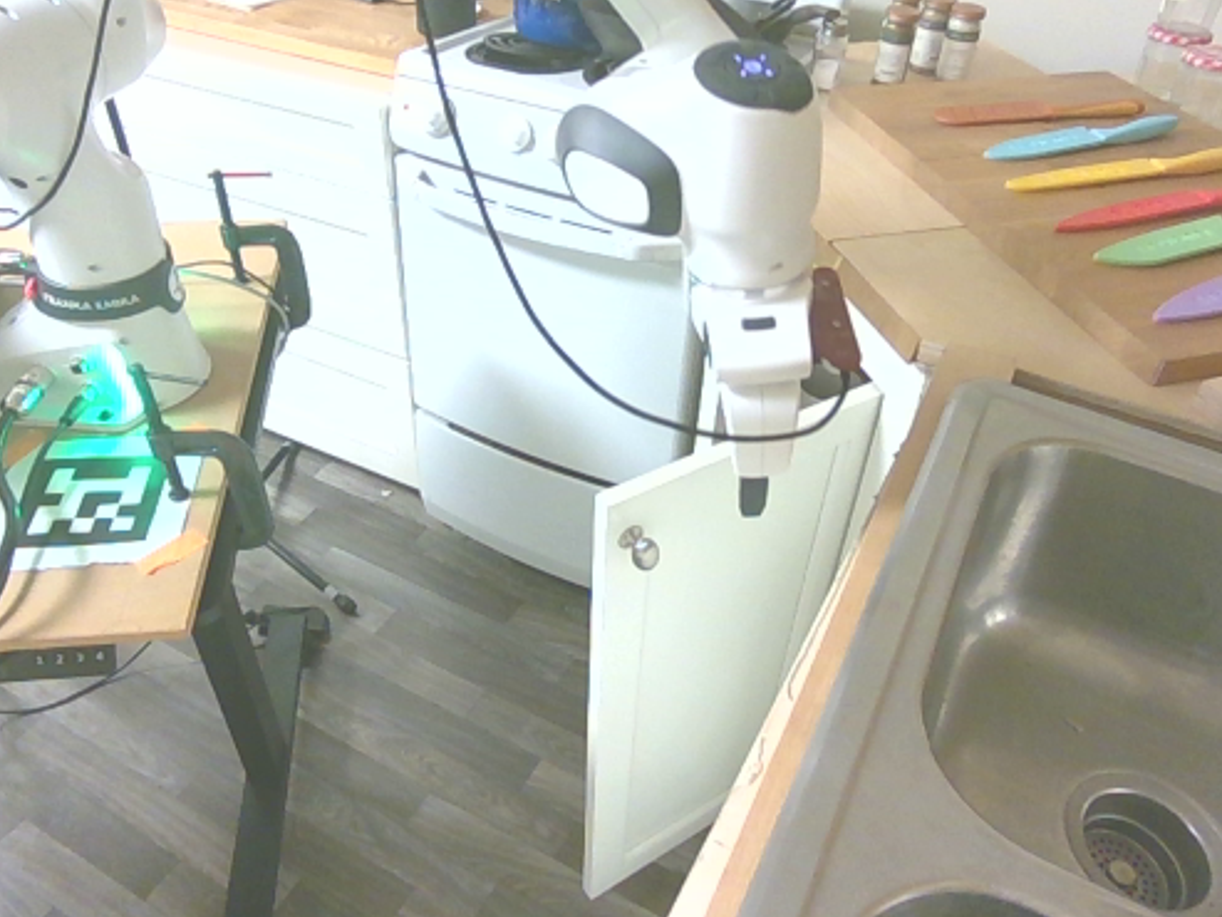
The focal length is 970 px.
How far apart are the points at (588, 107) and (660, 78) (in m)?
0.051
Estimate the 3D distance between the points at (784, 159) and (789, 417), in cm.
16.5
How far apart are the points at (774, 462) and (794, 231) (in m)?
0.154
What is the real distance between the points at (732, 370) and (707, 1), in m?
0.263
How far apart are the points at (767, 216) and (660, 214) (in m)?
0.068
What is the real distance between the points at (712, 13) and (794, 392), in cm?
26.9
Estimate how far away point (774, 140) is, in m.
0.551
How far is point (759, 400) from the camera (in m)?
0.625
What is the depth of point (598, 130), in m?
0.606
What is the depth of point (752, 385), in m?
0.627
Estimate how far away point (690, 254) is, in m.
0.639
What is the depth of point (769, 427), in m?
0.633
